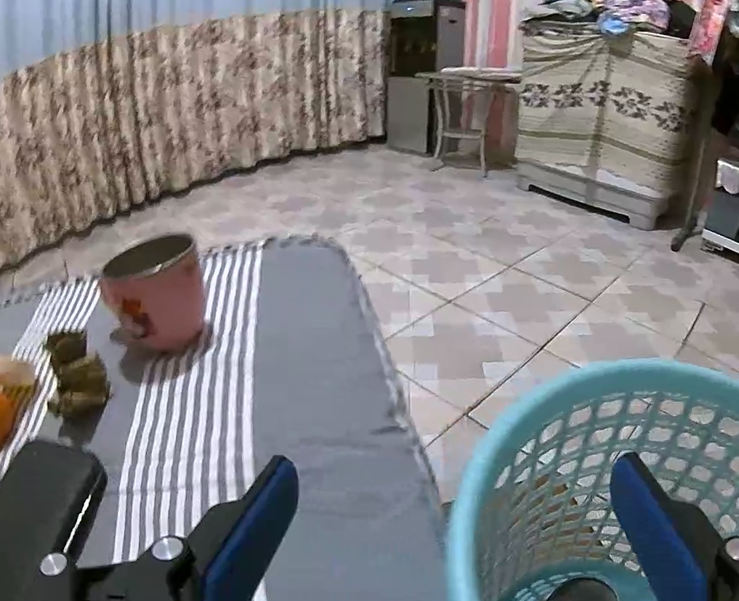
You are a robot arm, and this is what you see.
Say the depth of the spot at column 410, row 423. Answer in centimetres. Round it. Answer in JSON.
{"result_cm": 25}
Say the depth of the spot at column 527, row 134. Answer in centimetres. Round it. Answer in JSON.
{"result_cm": 191}
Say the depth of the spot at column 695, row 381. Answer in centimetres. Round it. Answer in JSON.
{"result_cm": 22}
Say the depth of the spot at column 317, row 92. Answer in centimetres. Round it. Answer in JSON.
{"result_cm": 257}
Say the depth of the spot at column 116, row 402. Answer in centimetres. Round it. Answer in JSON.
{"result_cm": 27}
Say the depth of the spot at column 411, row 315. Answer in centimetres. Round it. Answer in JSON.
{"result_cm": 118}
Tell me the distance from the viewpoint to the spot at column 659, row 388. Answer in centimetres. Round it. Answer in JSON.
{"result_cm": 23}
